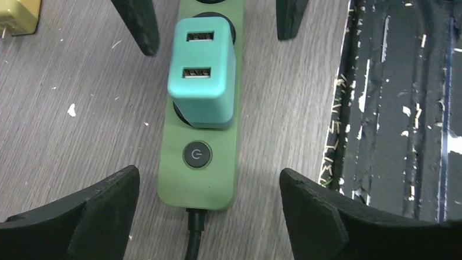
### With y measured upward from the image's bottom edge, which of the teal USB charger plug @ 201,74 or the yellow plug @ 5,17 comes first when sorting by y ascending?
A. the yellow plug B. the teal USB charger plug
B. the teal USB charger plug

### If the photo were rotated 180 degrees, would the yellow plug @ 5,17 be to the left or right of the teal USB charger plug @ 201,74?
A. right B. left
A. right

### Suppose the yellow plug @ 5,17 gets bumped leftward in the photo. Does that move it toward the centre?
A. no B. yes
A. no

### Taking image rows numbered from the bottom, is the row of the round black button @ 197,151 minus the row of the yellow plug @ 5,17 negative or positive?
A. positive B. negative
B. negative

